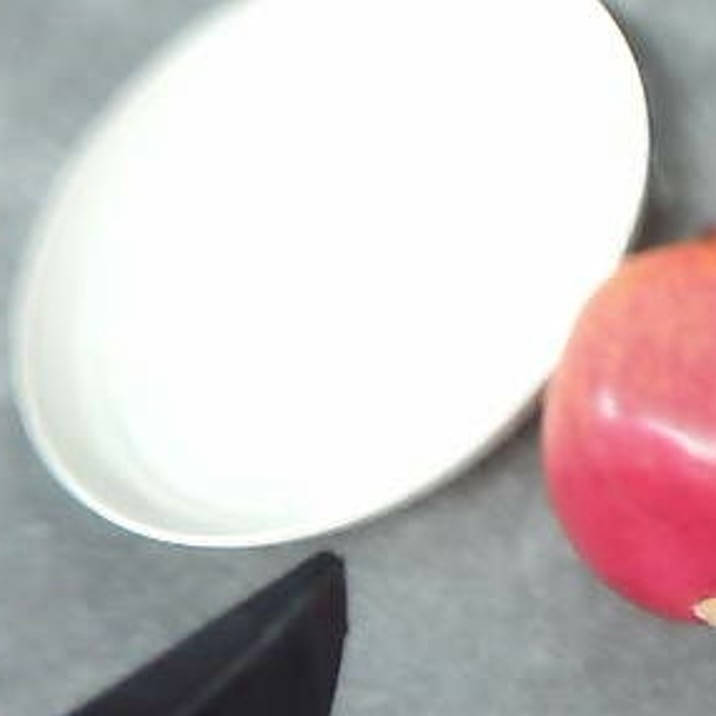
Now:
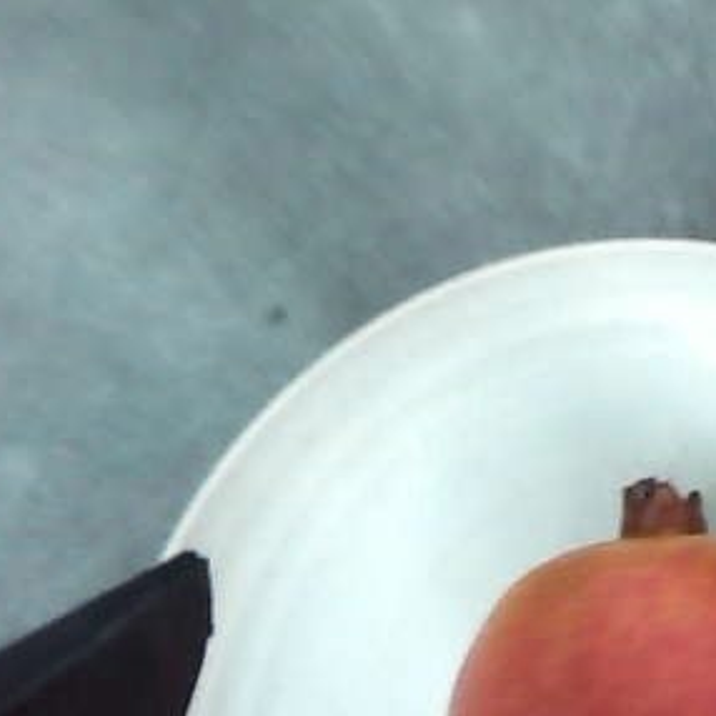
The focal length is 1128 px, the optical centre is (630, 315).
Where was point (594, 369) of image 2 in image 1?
[303, 77]
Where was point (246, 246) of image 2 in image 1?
[79, 116]
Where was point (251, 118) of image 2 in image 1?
[67, 48]
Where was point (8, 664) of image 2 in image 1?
on the gripper
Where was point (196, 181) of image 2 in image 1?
[39, 96]
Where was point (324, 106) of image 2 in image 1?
[112, 22]
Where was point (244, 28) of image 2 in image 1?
[52, 3]
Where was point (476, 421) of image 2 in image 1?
[238, 136]
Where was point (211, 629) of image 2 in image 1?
on the gripper
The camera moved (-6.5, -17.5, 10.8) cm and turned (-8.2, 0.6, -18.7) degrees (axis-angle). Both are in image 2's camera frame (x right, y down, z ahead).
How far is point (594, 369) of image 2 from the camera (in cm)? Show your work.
Match in image 1: (303, 77)
Lens distortion: small
With the camera's turn undone = (303, 77) rotated by (8.2, -0.6, 18.7) degrees = (400, -197)
Shift in y = -197 - 369 = -566 px
Pixels from centre = -197 - 315 = -512 px
Depth = (focal length * move down - pixels from centre * move ahead) / shift = (1128 * (-17.5) - (-512) * 10.8) / (-566) = (-19740 - (-5529.6)) / (-566) = -14210.4 / (-566) = 25.1 cm
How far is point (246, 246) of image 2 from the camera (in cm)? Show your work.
Match in image 1: (79, 116)
Lens distortion: small
With the camera's turn undone = (79, 116) rotated by (8.2, -0.6, 18.7) degrees = (163, -235)
Shift in y = -235 - 246 = -481 px
Pixels from centre = -235 - 315 = -550 px
Depth = (focal length * move down - pixels from centre * move ahead) / shift = (1128 * (-17.5) - (-550) * 10.8) / (-481) = (-19740 - (-5940)) / (-481) = -13800 / (-481) = 28.7 cm
